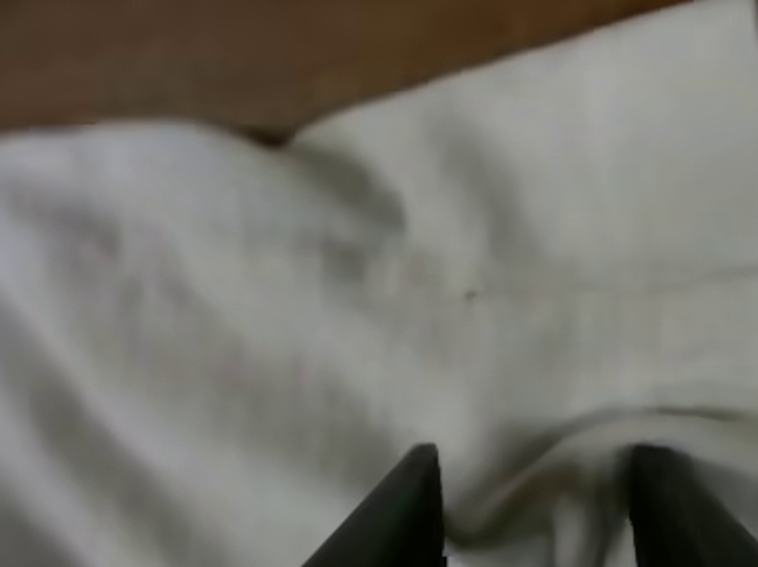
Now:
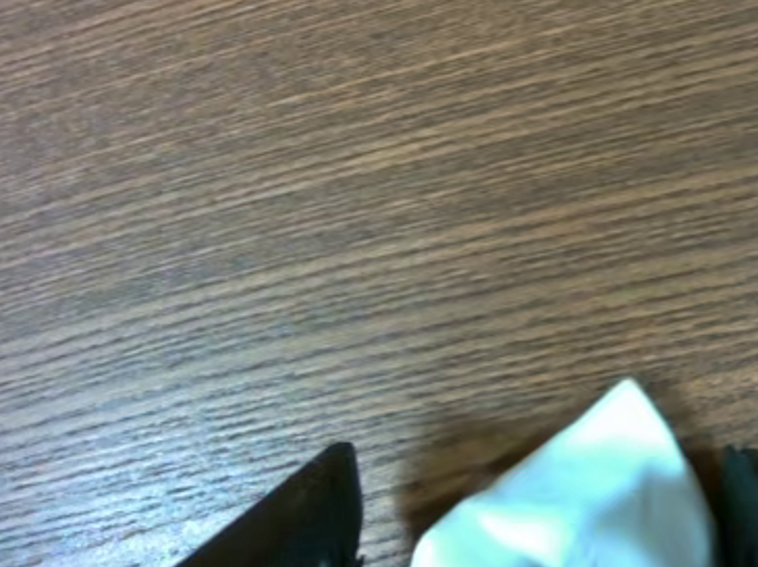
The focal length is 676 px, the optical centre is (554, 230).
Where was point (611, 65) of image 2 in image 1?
out of view
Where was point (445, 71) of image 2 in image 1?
out of view
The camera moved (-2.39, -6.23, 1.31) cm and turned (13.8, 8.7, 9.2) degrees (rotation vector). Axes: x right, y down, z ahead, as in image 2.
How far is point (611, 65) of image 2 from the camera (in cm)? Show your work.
In image 1: out of view, so can't triangulate
Depth ≈ 12.2 cm
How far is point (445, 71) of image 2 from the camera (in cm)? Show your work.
In image 1: out of view, so can't triangulate
Depth ≈ 12.6 cm
